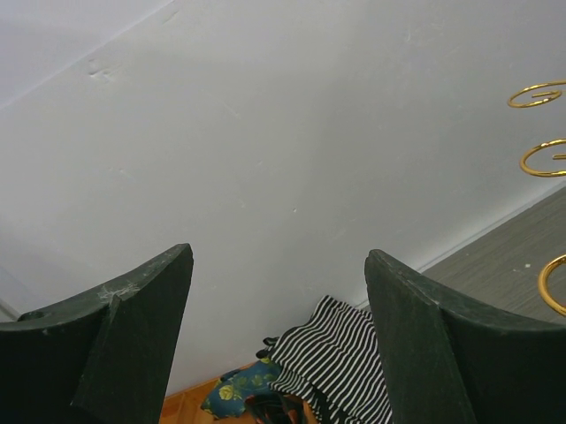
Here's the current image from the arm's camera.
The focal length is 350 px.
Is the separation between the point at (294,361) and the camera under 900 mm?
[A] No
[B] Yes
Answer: B
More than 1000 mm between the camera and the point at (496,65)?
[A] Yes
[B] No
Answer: B
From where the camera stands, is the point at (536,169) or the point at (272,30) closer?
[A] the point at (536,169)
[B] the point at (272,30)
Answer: B
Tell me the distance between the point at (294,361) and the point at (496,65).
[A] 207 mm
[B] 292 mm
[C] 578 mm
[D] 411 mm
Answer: C
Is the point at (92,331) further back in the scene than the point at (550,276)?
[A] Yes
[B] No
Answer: B
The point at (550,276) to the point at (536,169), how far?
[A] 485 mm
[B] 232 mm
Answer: B
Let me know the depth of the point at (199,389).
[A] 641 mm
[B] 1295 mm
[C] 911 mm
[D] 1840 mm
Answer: A
